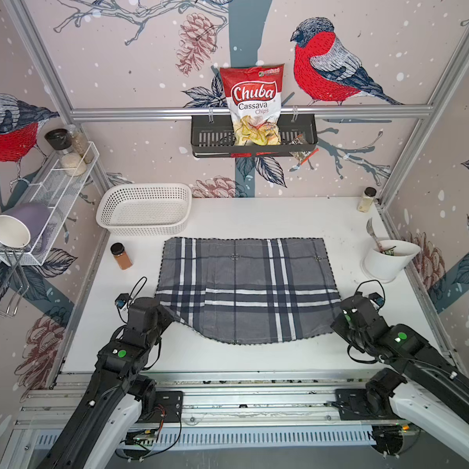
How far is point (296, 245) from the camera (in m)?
1.091
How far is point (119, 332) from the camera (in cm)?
61.8
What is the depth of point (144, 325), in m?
0.607
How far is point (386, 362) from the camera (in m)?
0.557
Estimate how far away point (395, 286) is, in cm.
97.6
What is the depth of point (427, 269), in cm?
101.0
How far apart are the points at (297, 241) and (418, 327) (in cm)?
47.1
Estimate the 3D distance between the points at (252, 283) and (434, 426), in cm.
57.1
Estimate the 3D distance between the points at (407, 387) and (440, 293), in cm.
45.7
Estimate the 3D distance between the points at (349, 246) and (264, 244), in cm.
32.5
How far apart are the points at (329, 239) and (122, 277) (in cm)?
78.8
